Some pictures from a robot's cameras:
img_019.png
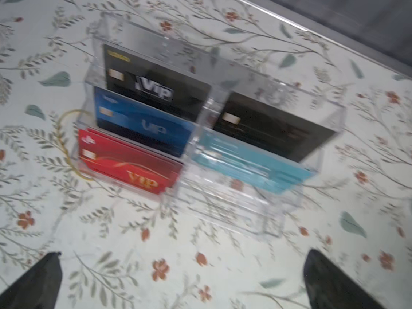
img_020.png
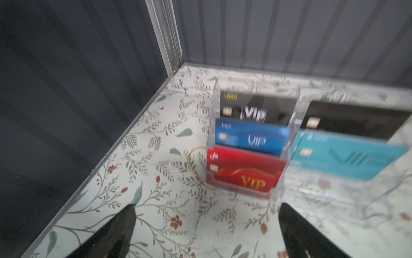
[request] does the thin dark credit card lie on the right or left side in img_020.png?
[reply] Right
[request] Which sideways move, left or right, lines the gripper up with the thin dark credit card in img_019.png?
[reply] Left
